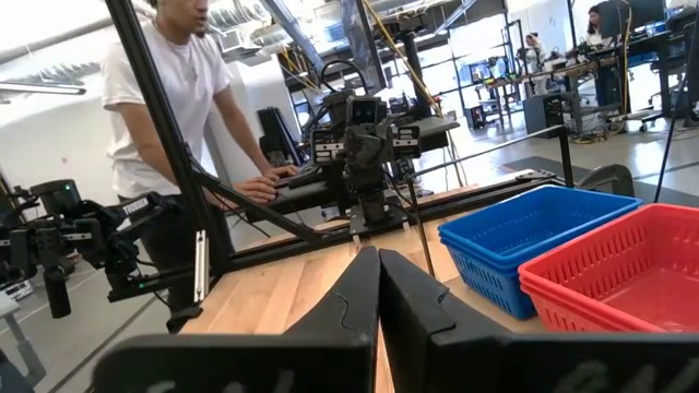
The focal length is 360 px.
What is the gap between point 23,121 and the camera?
149.73 inches

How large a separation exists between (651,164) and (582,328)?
314.2 cm

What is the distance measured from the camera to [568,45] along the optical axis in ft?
12.956

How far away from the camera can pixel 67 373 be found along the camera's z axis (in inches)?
81.01

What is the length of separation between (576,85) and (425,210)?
12.299 feet

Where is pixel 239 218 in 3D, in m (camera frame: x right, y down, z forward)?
(-0.270, 0.049, 0.887)

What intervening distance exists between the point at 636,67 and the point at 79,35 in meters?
5.645

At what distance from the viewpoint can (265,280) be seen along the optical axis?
0.708 m

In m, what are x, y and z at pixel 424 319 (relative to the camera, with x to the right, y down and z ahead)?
(0.014, 0.022, 0.064)

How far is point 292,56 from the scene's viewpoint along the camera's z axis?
16.273 ft

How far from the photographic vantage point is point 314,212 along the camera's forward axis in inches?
44.76

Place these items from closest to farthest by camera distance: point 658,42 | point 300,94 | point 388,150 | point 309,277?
point 388,150 → point 309,277 → point 658,42 → point 300,94

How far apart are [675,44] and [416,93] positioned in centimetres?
341.6

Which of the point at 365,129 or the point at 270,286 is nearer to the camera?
the point at 365,129

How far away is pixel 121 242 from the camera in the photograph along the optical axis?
2.442 ft

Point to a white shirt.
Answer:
(194, 100)

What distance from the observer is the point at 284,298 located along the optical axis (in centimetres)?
60.5

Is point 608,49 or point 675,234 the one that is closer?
point 675,234
